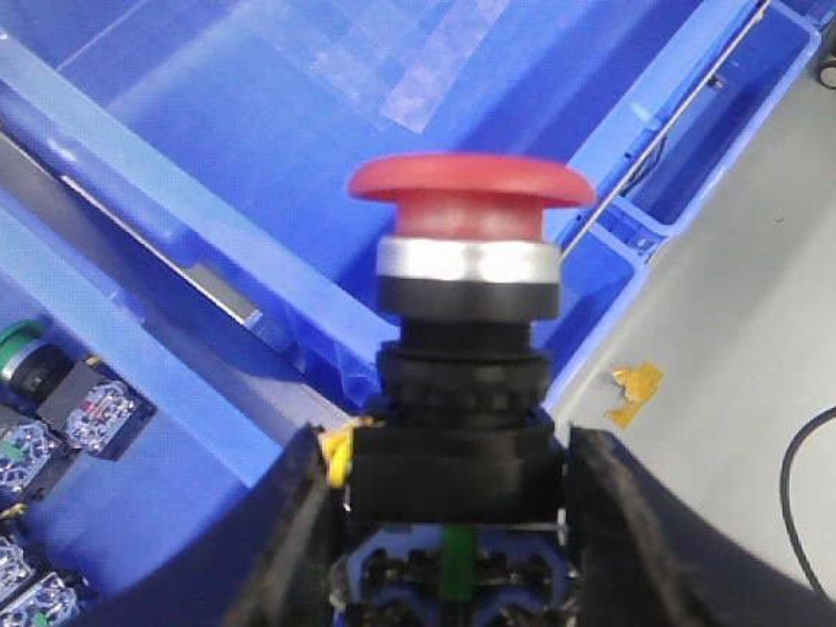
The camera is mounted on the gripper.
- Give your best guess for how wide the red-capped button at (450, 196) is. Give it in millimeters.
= 13
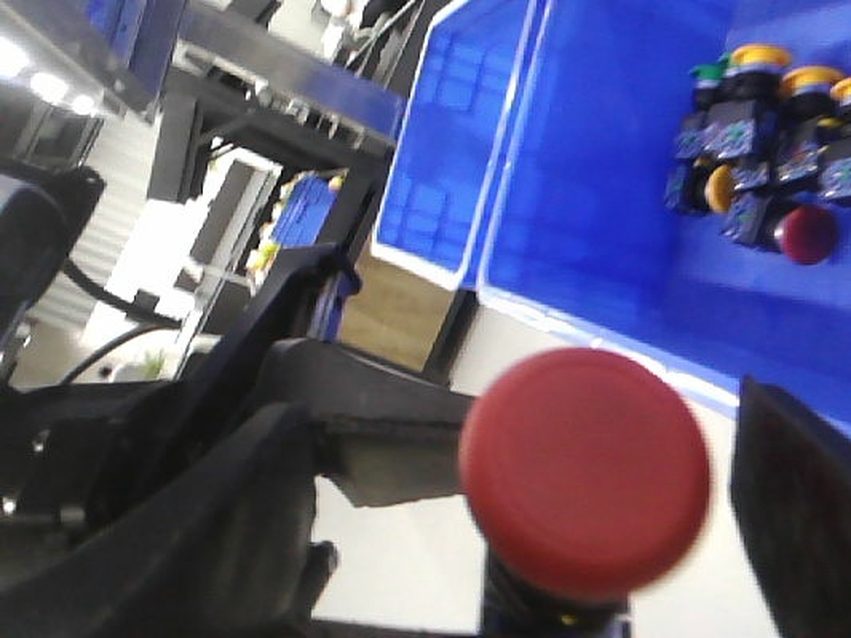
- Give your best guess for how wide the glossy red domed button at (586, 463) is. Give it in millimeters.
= 36
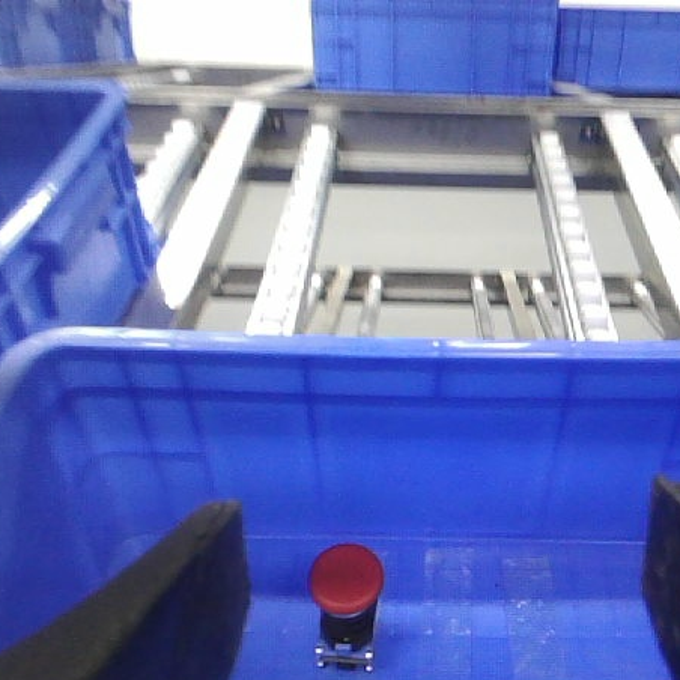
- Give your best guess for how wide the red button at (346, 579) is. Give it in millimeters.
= 37
